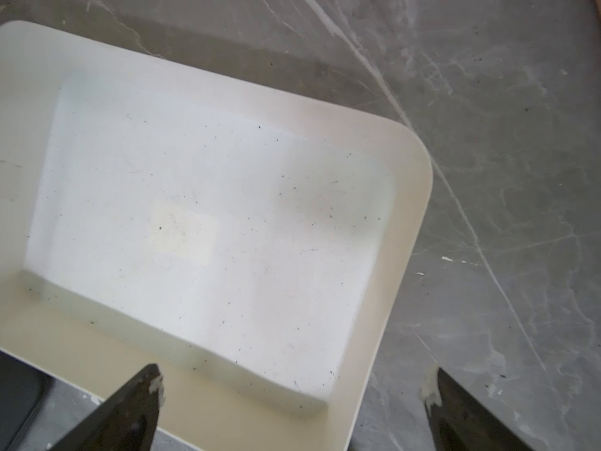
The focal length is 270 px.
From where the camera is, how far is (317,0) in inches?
6.77

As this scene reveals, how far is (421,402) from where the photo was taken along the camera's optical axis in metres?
0.18

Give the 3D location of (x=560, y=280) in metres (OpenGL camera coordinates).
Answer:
(0.148, -0.029, -0.167)

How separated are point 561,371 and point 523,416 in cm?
3.3

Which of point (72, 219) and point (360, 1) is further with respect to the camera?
point (72, 219)

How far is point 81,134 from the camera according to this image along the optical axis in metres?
0.19

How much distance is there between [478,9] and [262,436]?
0.891ft

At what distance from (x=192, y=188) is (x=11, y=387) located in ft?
0.69

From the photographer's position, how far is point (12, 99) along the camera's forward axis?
0.563ft

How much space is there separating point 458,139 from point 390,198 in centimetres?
5.0

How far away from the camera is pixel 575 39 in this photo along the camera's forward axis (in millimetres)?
160

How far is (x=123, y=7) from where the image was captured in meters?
0.19

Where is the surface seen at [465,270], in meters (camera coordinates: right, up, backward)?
(0.099, -0.025, -0.171)

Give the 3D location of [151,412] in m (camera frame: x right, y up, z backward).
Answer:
(-0.050, -0.058, -0.088)

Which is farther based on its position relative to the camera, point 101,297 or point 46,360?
point 101,297

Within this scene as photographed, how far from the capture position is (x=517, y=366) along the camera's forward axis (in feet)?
0.56

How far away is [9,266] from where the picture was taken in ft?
0.64

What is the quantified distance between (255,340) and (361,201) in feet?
0.37

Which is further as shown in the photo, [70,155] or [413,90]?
[70,155]

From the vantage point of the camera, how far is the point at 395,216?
17.0 cm

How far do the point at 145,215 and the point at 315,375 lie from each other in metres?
0.16
